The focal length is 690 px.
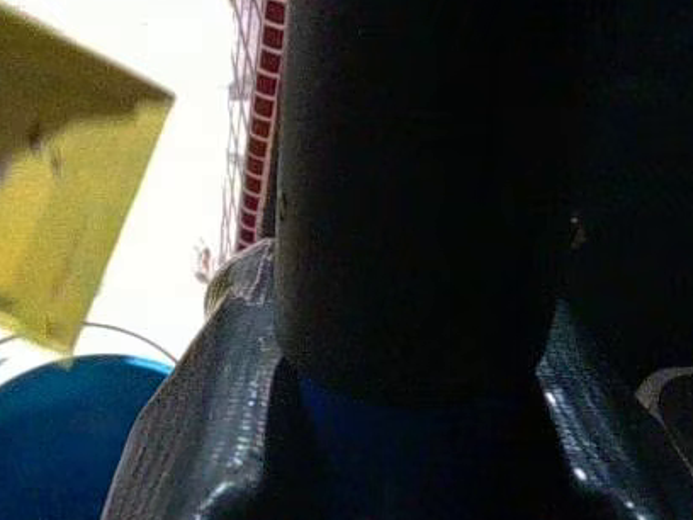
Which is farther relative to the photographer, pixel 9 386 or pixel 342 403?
pixel 9 386

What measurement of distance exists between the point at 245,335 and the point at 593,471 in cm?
3.2

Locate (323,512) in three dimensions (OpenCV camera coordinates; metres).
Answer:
(-0.002, 0.024, 0.066)

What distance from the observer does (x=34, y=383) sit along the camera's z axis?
2.198ft

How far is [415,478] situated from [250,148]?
53.2cm

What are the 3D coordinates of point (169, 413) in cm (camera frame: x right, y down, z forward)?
(-1.6, 1.3, 6.0)

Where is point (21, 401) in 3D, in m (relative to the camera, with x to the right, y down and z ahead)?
(-0.319, 0.139, 0.666)

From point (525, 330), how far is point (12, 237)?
2.009 ft

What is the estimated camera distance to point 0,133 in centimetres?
58.6

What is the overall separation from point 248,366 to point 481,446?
0.02 metres

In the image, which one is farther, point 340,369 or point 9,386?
point 9,386

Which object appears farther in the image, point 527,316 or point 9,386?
point 9,386

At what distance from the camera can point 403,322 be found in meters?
0.06

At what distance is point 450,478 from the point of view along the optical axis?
0.06 meters

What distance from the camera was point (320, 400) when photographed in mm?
61

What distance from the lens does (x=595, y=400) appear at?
0.206 feet

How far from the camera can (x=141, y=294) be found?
42.78 inches

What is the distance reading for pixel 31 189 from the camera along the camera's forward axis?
593 millimetres

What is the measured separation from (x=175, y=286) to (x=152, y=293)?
0.04m

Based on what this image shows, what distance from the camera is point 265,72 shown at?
0.51 meters
